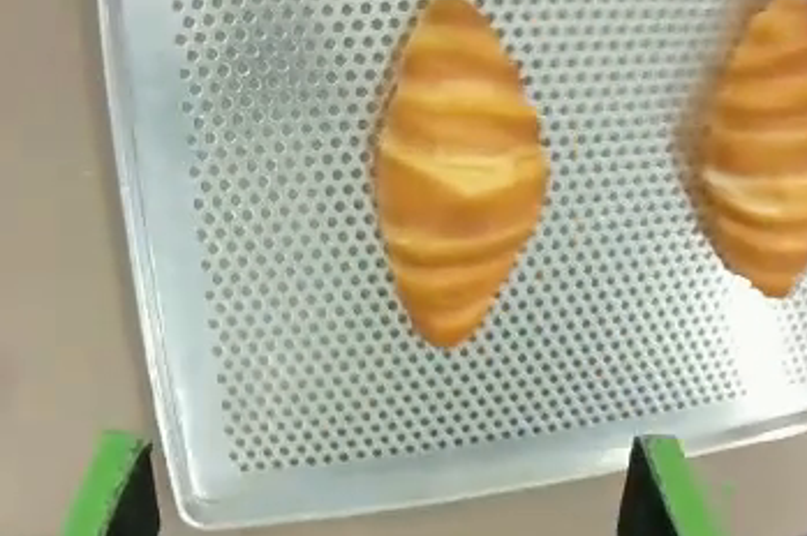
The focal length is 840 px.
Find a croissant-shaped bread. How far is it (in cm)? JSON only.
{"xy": [458, 158], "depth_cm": 31.3}
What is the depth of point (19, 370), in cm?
36.1
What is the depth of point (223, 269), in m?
0.361
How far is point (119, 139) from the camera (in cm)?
32.7
